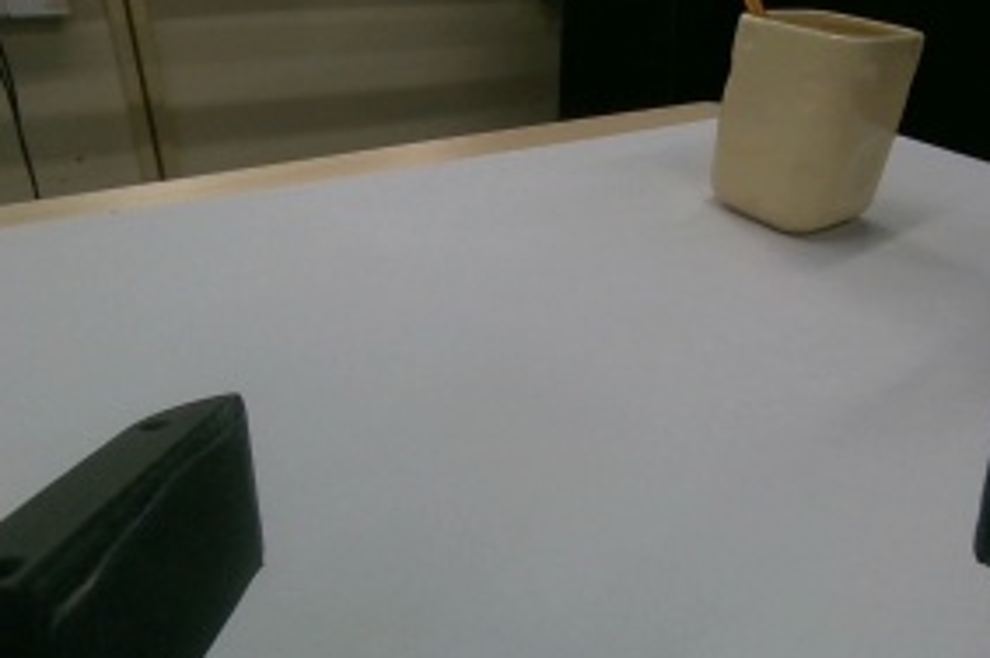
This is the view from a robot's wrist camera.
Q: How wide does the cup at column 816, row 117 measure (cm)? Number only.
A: 9.5
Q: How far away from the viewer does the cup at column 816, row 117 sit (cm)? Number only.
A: 40.4
